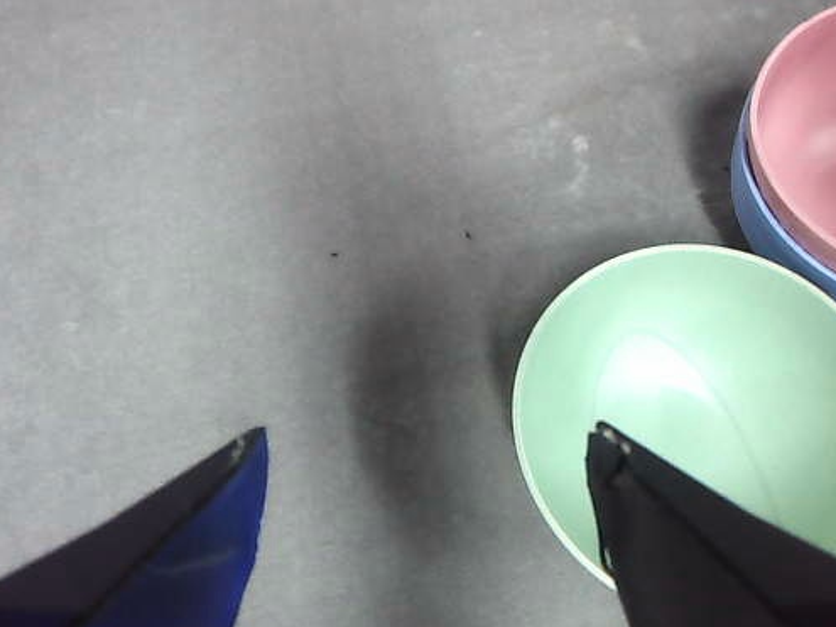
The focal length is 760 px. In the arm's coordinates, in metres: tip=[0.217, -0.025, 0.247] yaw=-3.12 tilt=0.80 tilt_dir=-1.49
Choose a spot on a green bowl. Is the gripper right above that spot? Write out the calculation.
Green bowl: pixel (713, 413)
Spot straight below the gripper: (466, 583)
Offset right in the picture: about 0.120 m
Offset up in the picture: about 0.072 m
Picture right, in the arm's axes = (cos(yaw), sin(yaw)) = (cos(-3.12), sin(-3.12)) = (-1.000, -0.022)
Picture up, in the arm's axes = (-sin(yaw), cos(yaw)) = (0.022, -1.000)
Move = offset right * picture right + offset up * picture up = 0.120 * (-1.000, -0.022) + 0.072 * (0.022, -1.000) = (-0.118, -0.075) m
New position = tip + move = (0.217, -0.025) + (-0.118, -0.075) = (0.099, -0.100) m
Distance to move = sqrt((-0.118)^2 + (-0.075)^2) = 0.140 m
Lined up (within 0.02 m)? 0.140 >= 0.02, so no
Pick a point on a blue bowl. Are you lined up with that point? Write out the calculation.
Blue bowl: pixel (772, 235)
Spot straight below the gripper: (466, 583)
Offset right in the picture: about 0.142 m
Offset up in the picture: about 0.138 m
Picture right, in the arm's axes = (cos(yaw), sin(yaw)) = (cos(-3.12), sin(-3.12)) = (-1.000, -0.022)
Picture up, in the arm's axes = (-sin(yaw), cos(yaw)) = (0.022, -1.000)
Move = offset right * picture right + offset up * picture up = 0.142 * (-1.000, -0.022) + 0.138 * (0.022, -1.000) = (-0.139, -0.141) m
New position = tip + move = (0.217, -0.025) + (-0.139, -0.141) = (0.078, -0.166) m
Distance to move = sqrt((-0.139)^2 + (-0.141)^2) = 0.198 m
Lined up (within 0.02 m)? 0.198 >= 0.02, so no
